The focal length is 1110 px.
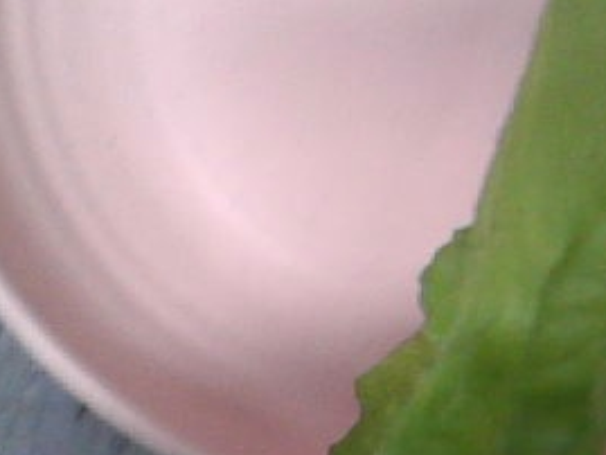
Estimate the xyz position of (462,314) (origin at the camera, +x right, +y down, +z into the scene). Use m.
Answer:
(0.012, 0.007, 0.087)

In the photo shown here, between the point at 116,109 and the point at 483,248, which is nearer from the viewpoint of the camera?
the point at 483,248

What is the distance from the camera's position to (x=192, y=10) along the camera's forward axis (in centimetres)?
22.1

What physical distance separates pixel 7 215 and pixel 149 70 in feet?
0.131

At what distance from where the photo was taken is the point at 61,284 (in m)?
0.201

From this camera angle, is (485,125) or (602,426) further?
(485,125)

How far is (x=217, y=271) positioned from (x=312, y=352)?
0.94 inches

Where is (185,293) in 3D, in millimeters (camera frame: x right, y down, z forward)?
(-22, 13, 214)

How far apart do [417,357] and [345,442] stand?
3.9 cm

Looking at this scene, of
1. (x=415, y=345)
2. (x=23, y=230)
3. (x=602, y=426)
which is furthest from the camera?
(x=23, y=230)

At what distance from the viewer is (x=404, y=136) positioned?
22.0 cm

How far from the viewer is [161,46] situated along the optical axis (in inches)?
8.68

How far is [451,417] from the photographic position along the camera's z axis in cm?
8.4

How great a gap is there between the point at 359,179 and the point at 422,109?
19 mm

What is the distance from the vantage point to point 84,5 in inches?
8.65

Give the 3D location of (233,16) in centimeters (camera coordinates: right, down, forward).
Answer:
(-1.3, -4.1, 22.1)

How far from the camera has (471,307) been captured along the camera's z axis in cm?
8.6

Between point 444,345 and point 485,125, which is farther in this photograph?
point 485,125

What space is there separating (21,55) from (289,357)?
74 millimetres

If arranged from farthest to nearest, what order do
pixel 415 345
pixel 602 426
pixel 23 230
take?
1. pixel 23 230
2. pixel 415 345
3. pixel 602 426

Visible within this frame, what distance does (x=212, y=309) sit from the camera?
214mm

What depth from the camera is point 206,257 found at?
0.216 m

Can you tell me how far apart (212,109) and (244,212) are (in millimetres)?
21
